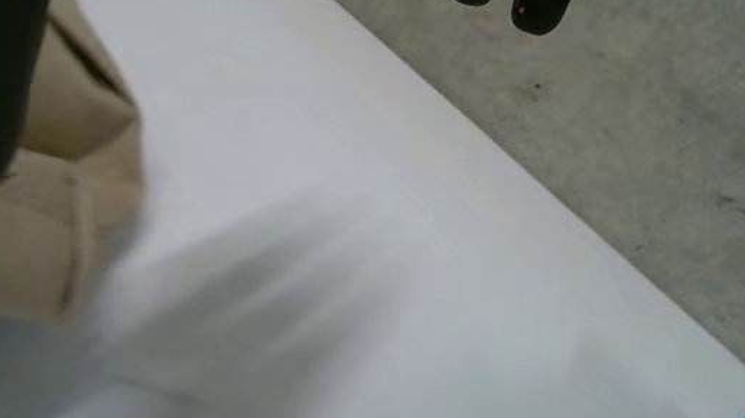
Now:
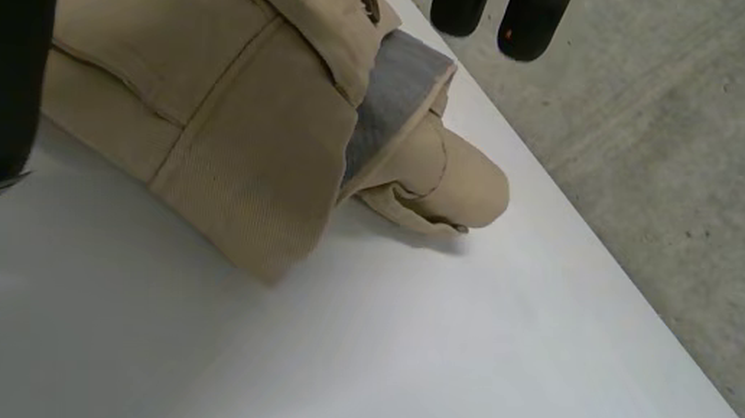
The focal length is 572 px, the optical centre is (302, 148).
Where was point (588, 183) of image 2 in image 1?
[390, 26]
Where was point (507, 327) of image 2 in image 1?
[296, 128]
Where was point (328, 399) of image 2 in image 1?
[183, 169]
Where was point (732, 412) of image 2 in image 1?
[495, 146]
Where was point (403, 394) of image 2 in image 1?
[223, 163]
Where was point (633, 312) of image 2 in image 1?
[419, 103]
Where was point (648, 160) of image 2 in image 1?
out of view
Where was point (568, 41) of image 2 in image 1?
out of view
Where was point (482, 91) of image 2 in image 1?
out of view
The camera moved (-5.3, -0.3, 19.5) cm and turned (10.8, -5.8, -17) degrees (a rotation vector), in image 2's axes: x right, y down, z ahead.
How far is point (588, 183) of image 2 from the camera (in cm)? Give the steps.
In image 1: (390, 26)
Lens distortion: small
Corrected for the turn = (390, 26) rotated by (-10.8, 5.8, 17) degrees = (464, 172)
Shift in x = 464 - 588 = -124 px
Pixels from centre = 464 - 302 = 162 px
Depth = (focal length × move right - pixels from centre × move ahead) / shift = (572 × (-5.3) - 162 × 19.5) / (-124) = (-3031.6 - 3159) / (-124) = -6190.6 / (-124) = 49.9 cm
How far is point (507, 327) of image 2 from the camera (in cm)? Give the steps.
In image 1: (296, 128)
Lens distortion: small
Corrected for the turn = (296, 128) rotated by (-10.8, 5.8, 17) degrees = (344, 243)
Shift in x = 344 - 507 = -163 px
Pixels from centre = 344 - 302 = 42 px
Depth = (focal length × move right - pixels from centre × move ahead) / shift = (572 × (-5.3) - 42 × 19.5) / (-163) = (-3031.6 - 819) / (-163) = -3850.6 / (-163) = 23.6 cm
